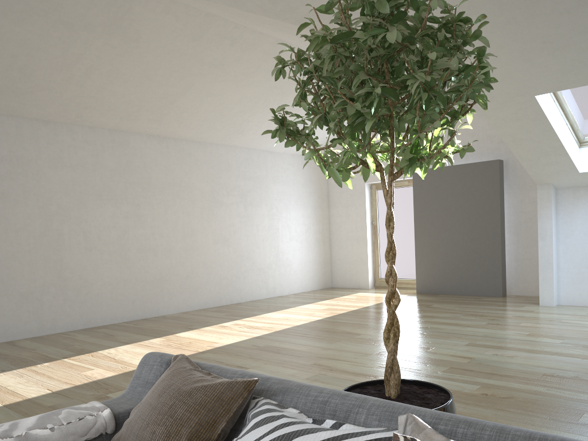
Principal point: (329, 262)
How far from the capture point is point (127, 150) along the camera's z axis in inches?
294

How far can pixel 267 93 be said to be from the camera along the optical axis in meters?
7.70

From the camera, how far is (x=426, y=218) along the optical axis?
30.0 feet

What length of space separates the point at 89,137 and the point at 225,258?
287cm

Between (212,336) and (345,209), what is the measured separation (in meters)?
5.37

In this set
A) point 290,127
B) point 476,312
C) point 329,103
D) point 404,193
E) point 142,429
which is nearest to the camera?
point 142,429

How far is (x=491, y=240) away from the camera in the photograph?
27.6 ft

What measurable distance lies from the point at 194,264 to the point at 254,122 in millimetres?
2537

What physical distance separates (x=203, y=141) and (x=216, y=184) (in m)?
0.73

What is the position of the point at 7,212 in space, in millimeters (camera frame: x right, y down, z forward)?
(-3958, -615, 6263)

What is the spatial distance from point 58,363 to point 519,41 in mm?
5287

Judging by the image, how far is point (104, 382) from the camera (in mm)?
4230

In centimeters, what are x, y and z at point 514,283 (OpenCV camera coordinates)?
(310, 35, 852)

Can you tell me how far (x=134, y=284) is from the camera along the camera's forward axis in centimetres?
755

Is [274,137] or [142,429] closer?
[142,429]

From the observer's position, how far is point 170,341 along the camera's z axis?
581 cm

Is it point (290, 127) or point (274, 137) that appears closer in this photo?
point (274, 137)

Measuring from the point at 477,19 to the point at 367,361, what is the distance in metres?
3.25

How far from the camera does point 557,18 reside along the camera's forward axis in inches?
167

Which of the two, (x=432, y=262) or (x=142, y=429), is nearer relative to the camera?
(x=142, y=429)

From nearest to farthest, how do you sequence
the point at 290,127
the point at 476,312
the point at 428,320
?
the point at 290,127
the point at 428,320
the point at 476,312

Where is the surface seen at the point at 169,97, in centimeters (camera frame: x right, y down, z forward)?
(-220, -226, 700)

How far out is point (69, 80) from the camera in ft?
19.8
